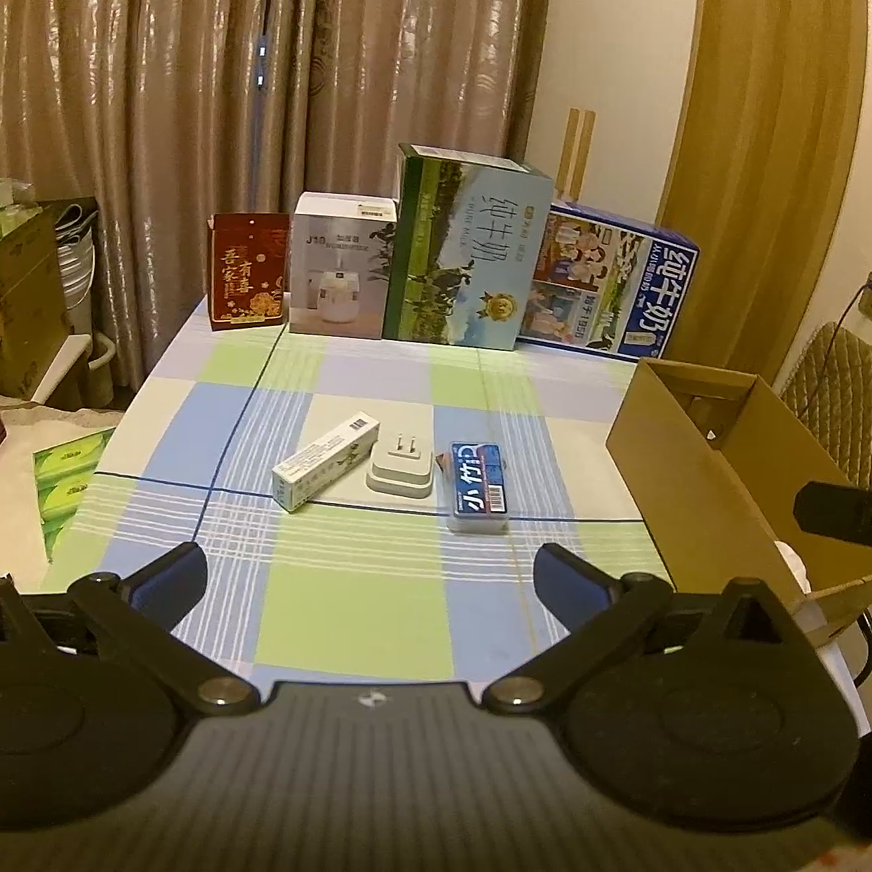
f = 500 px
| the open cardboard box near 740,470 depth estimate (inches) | 21 |
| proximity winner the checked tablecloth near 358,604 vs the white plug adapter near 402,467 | checked tablecloth |
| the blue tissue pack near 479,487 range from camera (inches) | 18 |
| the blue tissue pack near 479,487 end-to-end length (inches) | 3 |
